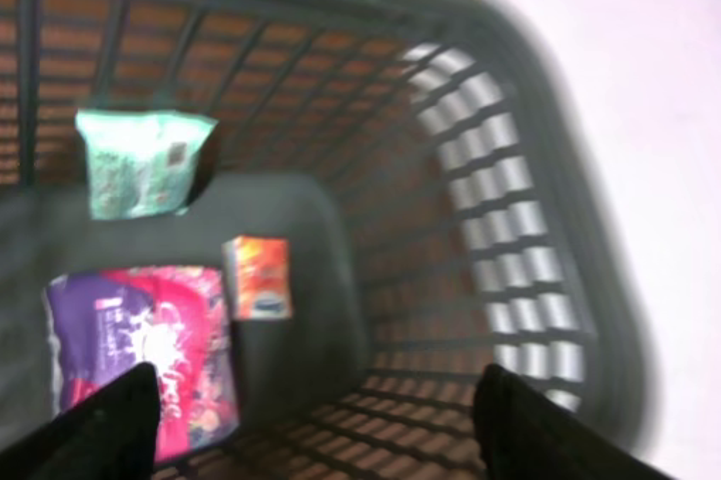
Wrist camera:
- Explaining to a person looking back at the camera: is the small orange packet at pixel (257, 255) on their left or right relative to the green packet at pixel (143, 145)?
- Left.
- If a box is put right beside the green packet at pixel (143, 145) on its left-hand side in the picture, is it horizontally closer to the small orange packet at pixel (257, 255) than the green packet at pixel (143, 145) is?
- No.
